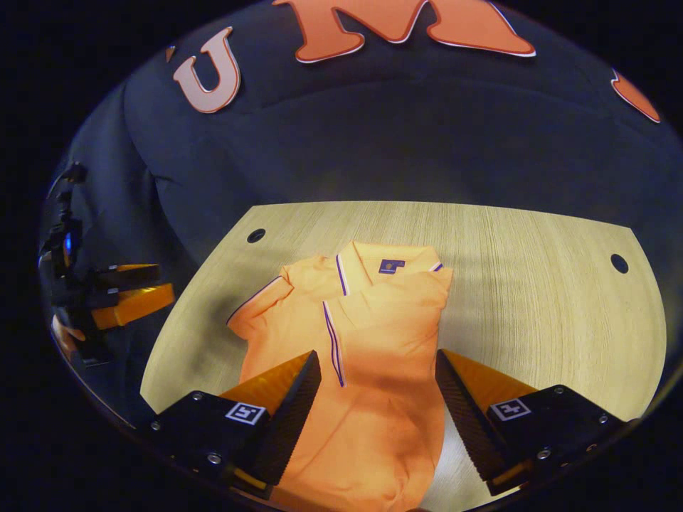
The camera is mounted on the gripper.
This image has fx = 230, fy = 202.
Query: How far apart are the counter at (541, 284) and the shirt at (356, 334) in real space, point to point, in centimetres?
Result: 28.6
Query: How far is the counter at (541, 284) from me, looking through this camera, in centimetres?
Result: 23.9
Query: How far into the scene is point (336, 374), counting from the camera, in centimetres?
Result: 24.6
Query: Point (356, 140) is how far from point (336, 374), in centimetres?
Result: 42.1
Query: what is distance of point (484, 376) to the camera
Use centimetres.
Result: 8.8
